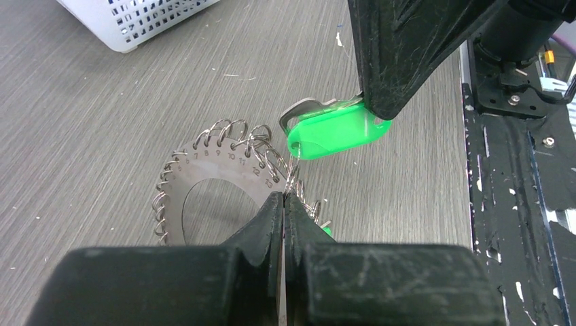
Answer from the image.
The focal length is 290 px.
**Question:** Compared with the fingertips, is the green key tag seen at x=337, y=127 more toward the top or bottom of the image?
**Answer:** top

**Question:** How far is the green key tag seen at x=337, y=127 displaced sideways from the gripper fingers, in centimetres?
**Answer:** right by 2.4cm

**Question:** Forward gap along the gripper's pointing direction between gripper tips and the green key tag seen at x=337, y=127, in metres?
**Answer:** 0.011m

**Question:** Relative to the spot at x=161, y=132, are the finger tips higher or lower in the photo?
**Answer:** lower

